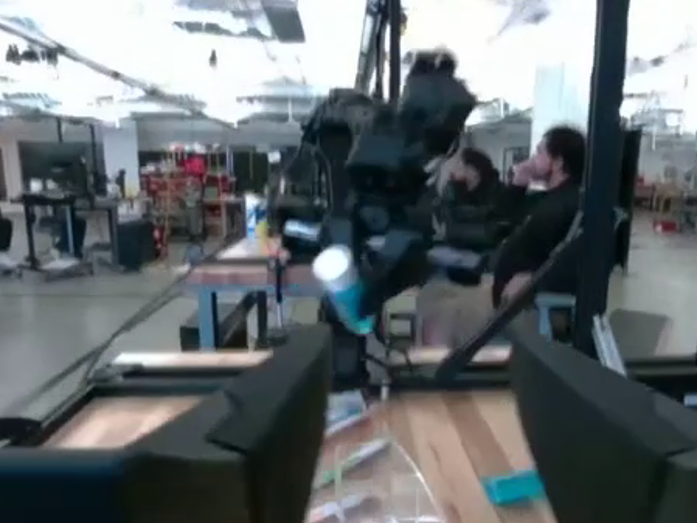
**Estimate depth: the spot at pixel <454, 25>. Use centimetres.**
About 359.0 cm.

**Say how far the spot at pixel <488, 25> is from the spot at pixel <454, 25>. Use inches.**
Roughly 9.6 in in a straight line.

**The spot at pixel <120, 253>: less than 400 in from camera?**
yep

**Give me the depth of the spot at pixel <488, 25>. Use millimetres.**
3568 mm from the camera.

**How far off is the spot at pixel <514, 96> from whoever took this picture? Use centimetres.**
Close to 367.7 cm.

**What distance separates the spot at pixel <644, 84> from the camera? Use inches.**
The depth is 145.3 in.

